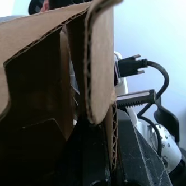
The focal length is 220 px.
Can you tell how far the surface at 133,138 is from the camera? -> 7.1 cm
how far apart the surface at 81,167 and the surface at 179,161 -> 29.3 cm
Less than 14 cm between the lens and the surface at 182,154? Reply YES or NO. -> NO
